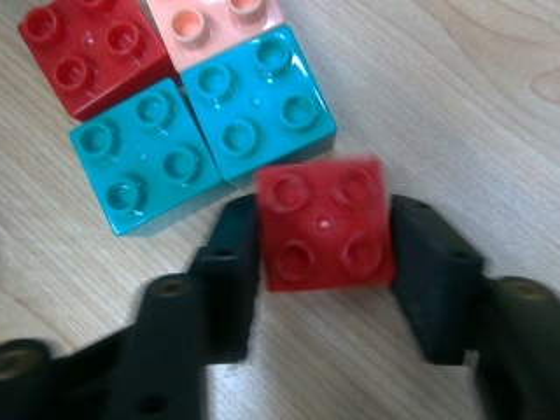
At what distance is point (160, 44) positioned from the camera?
0.10m

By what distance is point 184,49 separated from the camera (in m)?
0.10

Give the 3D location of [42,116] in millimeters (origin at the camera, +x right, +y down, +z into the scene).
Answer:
(-76, -30, 123)

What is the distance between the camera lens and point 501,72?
11.1 cm

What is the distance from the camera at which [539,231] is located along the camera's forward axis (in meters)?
0.11

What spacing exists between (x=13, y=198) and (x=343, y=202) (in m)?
0.11

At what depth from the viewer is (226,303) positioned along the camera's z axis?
0.07 metres

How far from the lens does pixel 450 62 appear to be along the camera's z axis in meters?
0.11

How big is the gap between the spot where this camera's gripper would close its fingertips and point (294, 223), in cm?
3.0

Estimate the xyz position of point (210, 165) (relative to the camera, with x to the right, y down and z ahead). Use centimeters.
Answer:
(-1.8, -1.1, 9.8)

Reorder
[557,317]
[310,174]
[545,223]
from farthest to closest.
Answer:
[545,223]
[310,174]
[557,317]

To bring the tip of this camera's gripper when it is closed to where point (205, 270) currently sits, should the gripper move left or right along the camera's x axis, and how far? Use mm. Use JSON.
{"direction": "left", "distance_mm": 25}

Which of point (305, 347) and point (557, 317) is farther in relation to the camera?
point (305, 347)

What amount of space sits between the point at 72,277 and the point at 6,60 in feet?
0.24

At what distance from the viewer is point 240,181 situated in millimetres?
90

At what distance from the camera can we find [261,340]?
4.39 inches

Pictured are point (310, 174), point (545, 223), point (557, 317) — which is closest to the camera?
point (557, 317)

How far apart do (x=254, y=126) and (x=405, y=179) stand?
4.7 centimetres

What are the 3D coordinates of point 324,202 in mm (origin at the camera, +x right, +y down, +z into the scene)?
(10, -2, 82)

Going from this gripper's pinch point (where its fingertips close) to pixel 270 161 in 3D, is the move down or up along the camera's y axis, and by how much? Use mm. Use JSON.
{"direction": "up", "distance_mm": 18}

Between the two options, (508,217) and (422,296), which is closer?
(422,296)

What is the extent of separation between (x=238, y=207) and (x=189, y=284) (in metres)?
0.03

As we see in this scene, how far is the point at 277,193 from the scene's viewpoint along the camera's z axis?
0.272 feet

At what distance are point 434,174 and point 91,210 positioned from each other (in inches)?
4.12

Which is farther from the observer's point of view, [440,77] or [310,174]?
[440,77]

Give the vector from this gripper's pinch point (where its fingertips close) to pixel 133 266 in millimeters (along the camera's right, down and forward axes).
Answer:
(-55, 11, 4)

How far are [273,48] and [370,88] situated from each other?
3.3 centimetres
